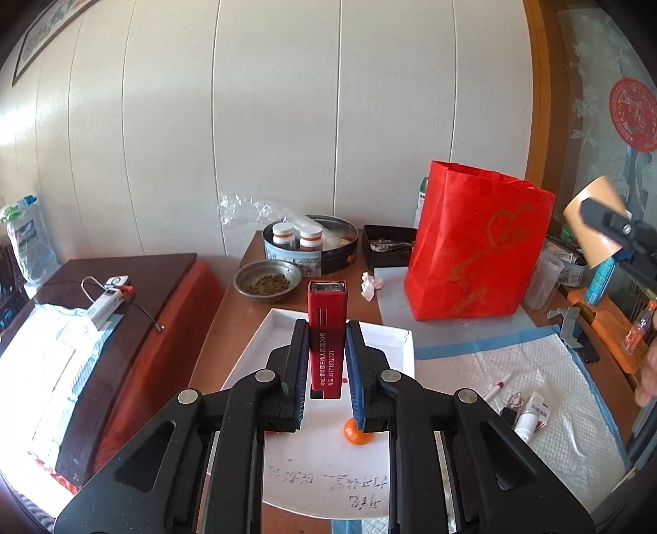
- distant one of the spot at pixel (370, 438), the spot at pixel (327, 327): the spot at pixel (370, 438)
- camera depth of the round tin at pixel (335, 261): 61.5 cm
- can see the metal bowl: yes
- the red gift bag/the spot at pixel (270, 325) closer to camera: the red gift bag
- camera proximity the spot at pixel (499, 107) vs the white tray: the white tray
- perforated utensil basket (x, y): no perforated utensil basket in this image
